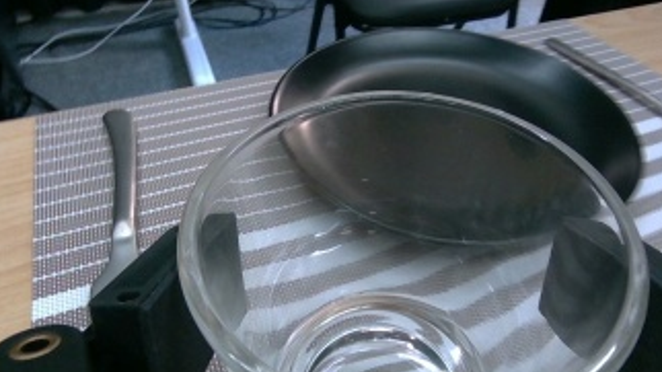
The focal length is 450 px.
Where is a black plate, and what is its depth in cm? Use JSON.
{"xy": [449, 62], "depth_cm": 31.9}
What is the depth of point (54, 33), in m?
1.569
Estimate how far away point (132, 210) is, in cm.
22.9
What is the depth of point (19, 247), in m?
0.218
